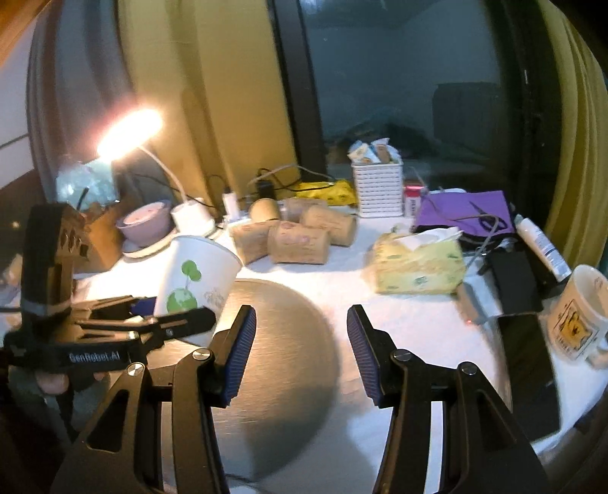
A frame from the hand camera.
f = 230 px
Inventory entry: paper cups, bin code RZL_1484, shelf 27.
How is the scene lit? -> Dim room with a bright, glaring lamp on the left
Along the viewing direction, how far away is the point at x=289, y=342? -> In this image, the depth of the point at x=289, y=342 is roughly 25.5 cm.
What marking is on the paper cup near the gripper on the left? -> The white cup has a green leafy plant design printed on it.
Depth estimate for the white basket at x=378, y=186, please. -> The photo places the white basket at x=378, y=186 at a depth of 44.8 cm.
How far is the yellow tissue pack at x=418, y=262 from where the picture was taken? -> The photo places the yellow tissue pack at x=418, y=262 at a depth of 26.0 cm.
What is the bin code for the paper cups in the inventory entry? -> The bin code for the paper cups is RZL_1484.
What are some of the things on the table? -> A lamp, paper cups, tissues, a basket, a phone and a mug
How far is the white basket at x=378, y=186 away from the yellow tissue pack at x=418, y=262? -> Measured in 3D, the distance from the white basket at x=378, y=186 to the yellow tissue pack at x=418, y=262 is 23.7 cm.
